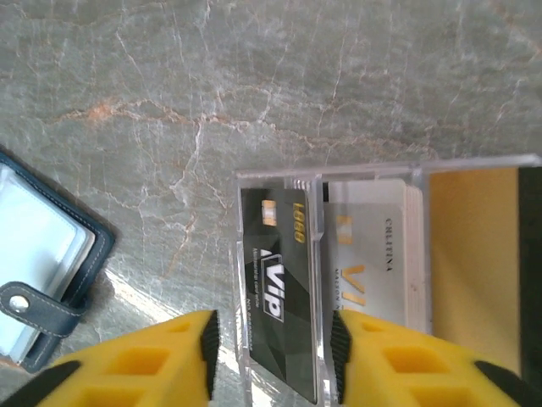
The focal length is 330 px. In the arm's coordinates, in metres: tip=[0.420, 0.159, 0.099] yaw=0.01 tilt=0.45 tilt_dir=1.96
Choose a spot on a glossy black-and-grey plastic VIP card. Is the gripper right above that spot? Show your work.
Glossy black-and-grey plastic VIP card: at (275, 239)
Going straight down, the gripper lands at: (292, 285)
Offset right in the picture ≈ -0.009 m
Offset up in the picture ≈ 0.017 m
Picture right, in the arm's axes = (cos(yaw), sin(yaw)) = (cos(0.01), sin(0.01)) = (1.000, 0.010)
Picture up, in the arm's axes = (-sin(yaw), cos(yaw)) = (-0.010, 1.000)
Move = offset right · picture right + offset up · picture up = -0.009 · (1.000, 0.010) + 0.017 · (-0.010, 1.000) = (-0.009, 0.017) m
New position = tip + move = (0.420, 0.159) + (-0.009, 0.017) = (0.411, 0.176) m
Length of the move = √((-0.009)² + 0.017²) = 0.019 m
Lined up (within 0.02 m)? 0.019 < 0.02, so yes
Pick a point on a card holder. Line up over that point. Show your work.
Card holder: at (55, 248)
Going straight down, the gripper lands at: (292, 285)
Offset right in the picture ≈ -0.140 m
Offset up in the picture ≈ 0.005 m
Picture right, in the arm's axes = (cos(yaw), sin(yaw)) = (cos(0.01), sin(0.01)) = (1.000, 0.010)
Picture up, in the arm's axes = (-sin(yaw), cos(yaw)) = (-0.010, 1.000)
Move = offset right · picture right + offset up · picture up = -0.140 · (1.000, 0.010) + 0.005 · (-0.010, 1.000) = (-0.140, 0.004) m
New position = tip + move = (0.420, 0.159) + (-0.140, 0.004) = (0.280, 0.163) m
Length of the move = √((-0.140)² + 0.004²) = 0.140 m
Lined up before moving (within 0.02 m)? 0.140 ≥ 0.02, so no
